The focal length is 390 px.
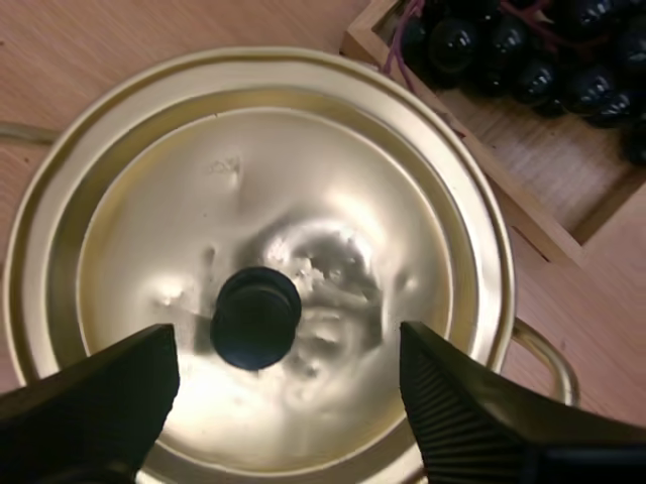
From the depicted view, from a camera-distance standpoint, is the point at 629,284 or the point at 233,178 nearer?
the point at 233,178

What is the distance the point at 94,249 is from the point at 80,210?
0.014m

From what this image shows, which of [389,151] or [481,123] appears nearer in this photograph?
[389,151]

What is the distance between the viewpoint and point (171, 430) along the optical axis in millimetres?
141

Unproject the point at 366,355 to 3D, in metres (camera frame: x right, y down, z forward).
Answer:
(0.013, 0.040, 0.137)

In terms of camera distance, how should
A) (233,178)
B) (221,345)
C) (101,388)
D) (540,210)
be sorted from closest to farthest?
(101,388) → (221,345) → (233,178) → (540,210)

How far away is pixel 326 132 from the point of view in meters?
0.133

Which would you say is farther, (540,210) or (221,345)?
(540,210)

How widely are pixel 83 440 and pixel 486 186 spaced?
5.10 inches

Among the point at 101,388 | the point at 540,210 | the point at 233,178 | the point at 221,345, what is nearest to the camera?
the point at 101,388

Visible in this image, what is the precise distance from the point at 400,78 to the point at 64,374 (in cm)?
15.6

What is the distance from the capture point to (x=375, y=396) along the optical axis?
5.53 inches

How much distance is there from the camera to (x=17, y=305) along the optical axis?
128 mm

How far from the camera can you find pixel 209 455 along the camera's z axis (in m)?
0.143

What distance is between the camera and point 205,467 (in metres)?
0.144

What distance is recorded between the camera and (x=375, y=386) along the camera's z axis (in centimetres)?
14.0

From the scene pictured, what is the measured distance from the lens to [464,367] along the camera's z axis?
8.2cm

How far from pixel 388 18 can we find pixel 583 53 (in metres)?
0.085

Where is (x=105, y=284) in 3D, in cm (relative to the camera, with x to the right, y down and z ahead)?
(-7.8, 1.5, 13.5)

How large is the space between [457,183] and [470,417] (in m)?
0.084

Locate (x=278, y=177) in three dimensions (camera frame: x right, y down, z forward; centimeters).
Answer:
(-1.8, -2.1, 13.3)

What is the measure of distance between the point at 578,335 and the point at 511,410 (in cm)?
19.6

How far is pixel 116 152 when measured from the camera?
0.129m
